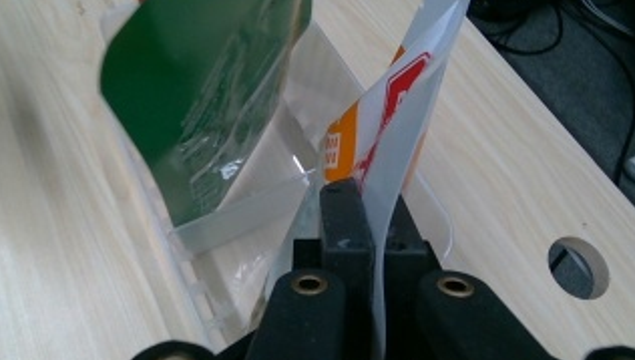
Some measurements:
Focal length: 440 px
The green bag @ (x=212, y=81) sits 15 centimeters from the camera.
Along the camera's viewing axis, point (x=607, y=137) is 129 centimeters out.
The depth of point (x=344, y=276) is 8 centimeters.
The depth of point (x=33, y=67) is 36 centimeters.
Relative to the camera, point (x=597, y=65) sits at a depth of 141 centimeters.
